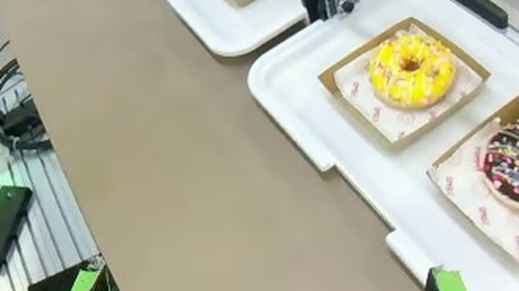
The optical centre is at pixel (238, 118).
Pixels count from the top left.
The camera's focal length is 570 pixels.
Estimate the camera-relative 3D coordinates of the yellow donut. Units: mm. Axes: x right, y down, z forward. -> (194, -58, 618)
